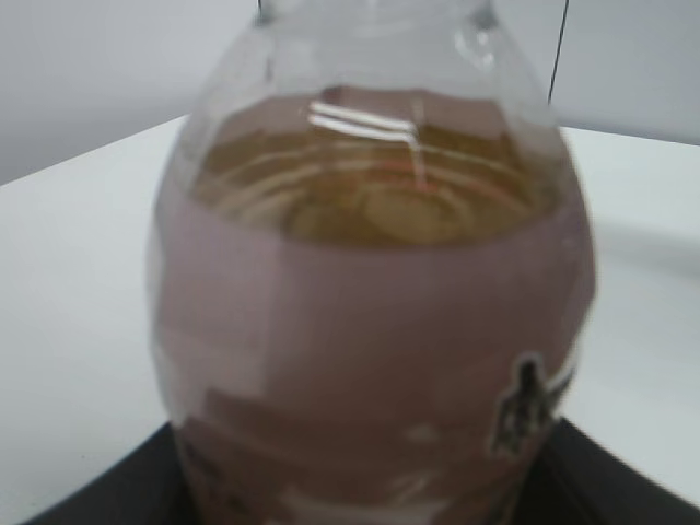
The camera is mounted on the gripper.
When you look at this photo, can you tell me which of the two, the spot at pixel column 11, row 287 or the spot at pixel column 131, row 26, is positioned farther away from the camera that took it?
the spot at pixel column 131, row 26

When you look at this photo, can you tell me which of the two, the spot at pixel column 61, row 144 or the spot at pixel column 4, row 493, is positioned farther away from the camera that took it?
the spot at pixel column 61, row 144

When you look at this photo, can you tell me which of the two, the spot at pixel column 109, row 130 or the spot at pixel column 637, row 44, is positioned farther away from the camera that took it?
the spot at pixel column 109, row 130

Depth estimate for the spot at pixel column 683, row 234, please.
about 383 millimetres

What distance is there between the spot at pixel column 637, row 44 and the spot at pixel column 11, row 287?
about 575 millimetres

